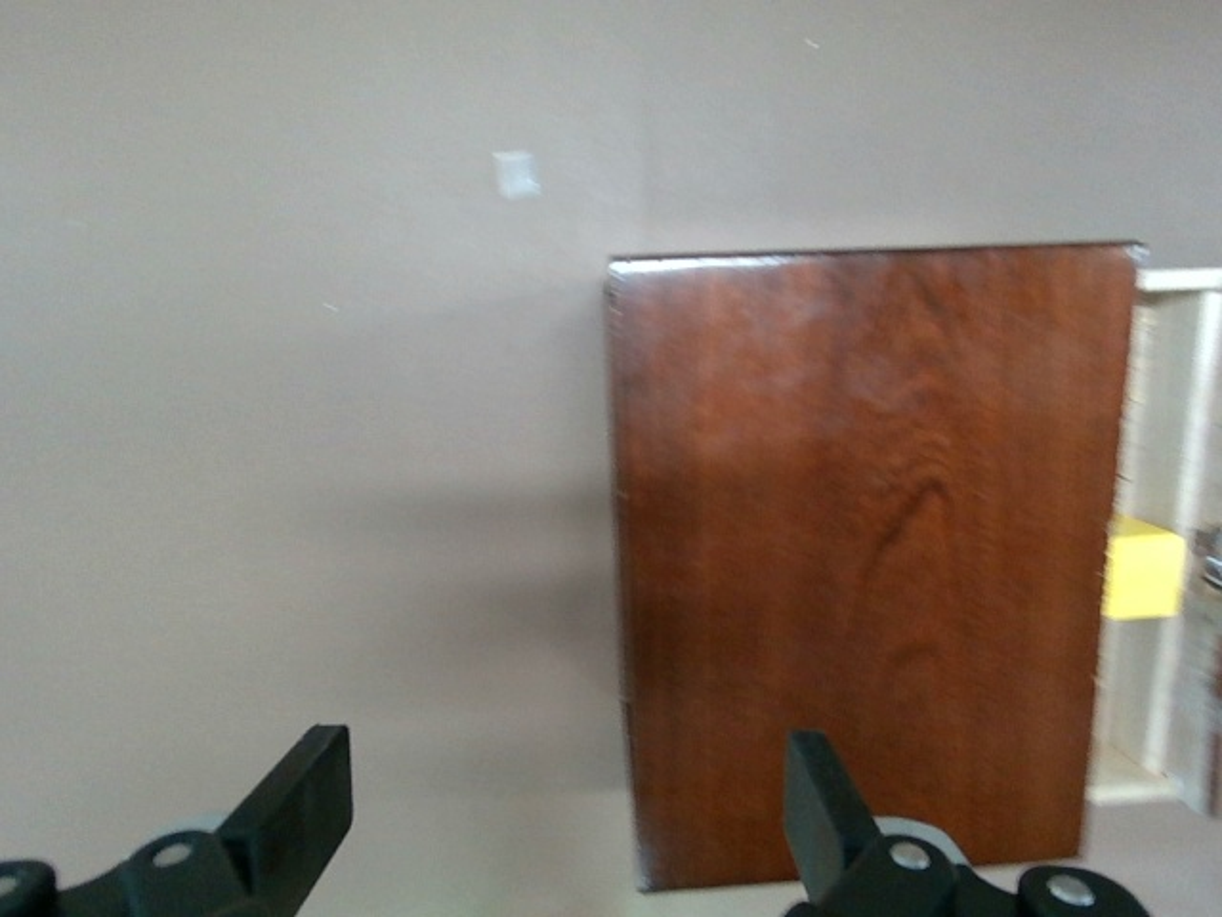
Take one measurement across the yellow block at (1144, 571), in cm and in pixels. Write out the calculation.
Real span ≈ 5.8 cm
Edges: (1140, 618), (1150, 523)
Apparent span = sqrt((1150 - 1140)^2 + (618 - 523)^2) = 96 px
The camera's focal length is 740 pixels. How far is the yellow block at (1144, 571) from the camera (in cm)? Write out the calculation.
Depth = focal length * real span / apparent span = 740 * 5.8 / 96 = 44.7 cm
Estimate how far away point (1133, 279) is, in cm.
35.8
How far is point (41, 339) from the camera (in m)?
0.539
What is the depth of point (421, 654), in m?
0.599
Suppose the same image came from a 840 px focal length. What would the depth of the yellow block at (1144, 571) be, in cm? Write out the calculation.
Depth = focal length * real span / apparent span = 840 * 5.8 / 96 = 50.8 cm
